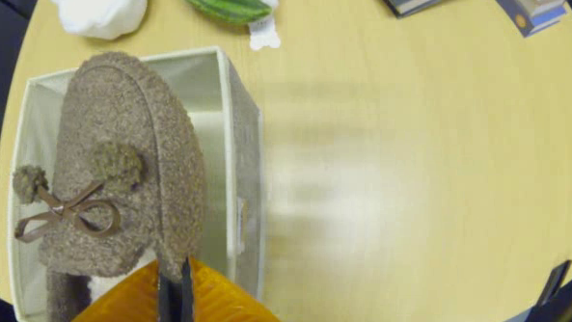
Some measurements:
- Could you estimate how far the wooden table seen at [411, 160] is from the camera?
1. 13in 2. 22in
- 1. 13in
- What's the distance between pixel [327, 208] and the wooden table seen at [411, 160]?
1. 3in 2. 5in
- 2. 5in
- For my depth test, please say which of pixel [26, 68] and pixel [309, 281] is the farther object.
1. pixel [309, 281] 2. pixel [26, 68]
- 2. pixel [26, 68]
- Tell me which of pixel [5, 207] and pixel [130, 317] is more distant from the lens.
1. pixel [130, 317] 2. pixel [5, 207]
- 2. pixel [5, 207]
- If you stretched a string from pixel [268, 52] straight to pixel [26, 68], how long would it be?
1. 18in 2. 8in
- 1. 18in
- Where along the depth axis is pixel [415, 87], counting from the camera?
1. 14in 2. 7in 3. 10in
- 1. 14in
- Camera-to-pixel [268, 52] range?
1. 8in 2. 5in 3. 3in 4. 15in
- 4. 15in
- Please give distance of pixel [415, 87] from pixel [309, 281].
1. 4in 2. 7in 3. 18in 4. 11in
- 4. 11in
